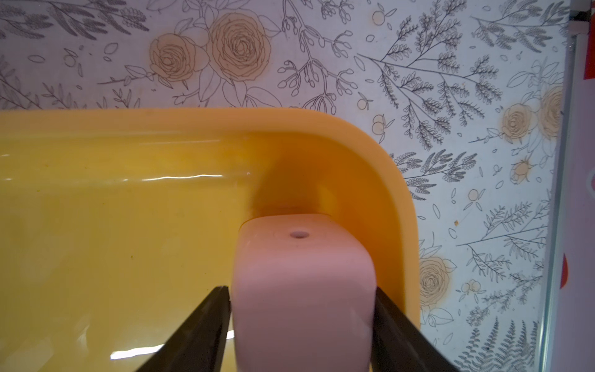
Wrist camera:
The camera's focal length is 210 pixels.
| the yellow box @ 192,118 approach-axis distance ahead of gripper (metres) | 0.007 |
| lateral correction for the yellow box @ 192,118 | left |
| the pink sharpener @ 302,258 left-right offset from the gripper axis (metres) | right by 0.003 |
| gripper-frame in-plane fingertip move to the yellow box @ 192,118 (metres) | left by 0.034; up by 0.075 |
